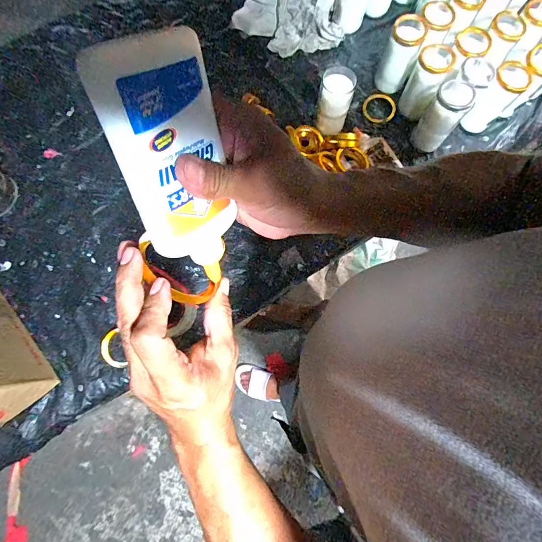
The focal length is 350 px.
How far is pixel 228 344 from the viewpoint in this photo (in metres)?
0.283

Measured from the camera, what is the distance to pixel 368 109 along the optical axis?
777mm

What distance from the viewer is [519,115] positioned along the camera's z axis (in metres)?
0.789

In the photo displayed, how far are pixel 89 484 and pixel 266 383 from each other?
27.26 inches

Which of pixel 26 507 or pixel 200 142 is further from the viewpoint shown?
pixel 26 507

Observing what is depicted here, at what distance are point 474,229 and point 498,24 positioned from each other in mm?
689

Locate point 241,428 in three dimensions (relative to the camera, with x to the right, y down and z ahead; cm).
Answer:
(-10.6, 57.2, 127.5)

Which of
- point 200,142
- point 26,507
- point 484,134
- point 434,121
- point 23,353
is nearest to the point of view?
point 200,142

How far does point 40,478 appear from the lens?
117.6cm

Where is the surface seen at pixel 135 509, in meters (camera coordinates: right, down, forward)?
(-0.451, 0.797, 1.170)

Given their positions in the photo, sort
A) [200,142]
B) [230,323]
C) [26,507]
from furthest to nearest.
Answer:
1. [26,507]
2. [230,323]
3. [200,142]

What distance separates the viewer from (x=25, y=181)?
2.383 ft

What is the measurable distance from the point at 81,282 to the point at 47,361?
0.156 metres

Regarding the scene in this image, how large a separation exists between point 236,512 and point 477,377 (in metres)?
0.213

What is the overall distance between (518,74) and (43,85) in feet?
3.214

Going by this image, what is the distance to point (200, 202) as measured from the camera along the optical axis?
24.0 cm

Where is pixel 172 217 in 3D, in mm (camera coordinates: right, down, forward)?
(-65, -35, 231)

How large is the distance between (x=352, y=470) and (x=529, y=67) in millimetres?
804

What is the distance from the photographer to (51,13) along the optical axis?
2.665 feet

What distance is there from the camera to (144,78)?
185 mm

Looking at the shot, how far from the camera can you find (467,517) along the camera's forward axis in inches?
6.37

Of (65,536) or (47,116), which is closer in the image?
(47,116)
